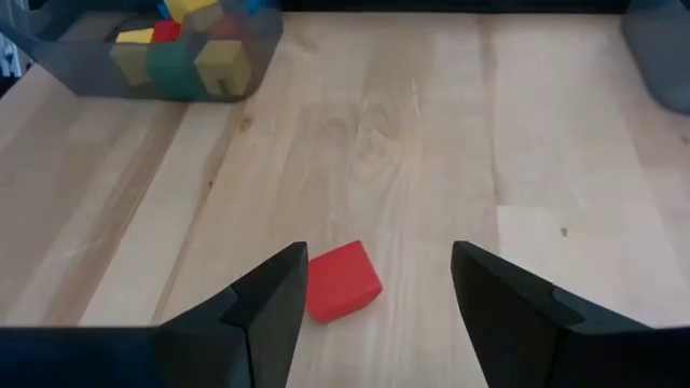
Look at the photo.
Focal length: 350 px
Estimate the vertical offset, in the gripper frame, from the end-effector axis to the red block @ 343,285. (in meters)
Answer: The gripper should go 0.048m down.
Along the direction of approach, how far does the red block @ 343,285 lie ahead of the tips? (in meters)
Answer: Estimated 0.054m.
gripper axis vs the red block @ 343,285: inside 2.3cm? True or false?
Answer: False.
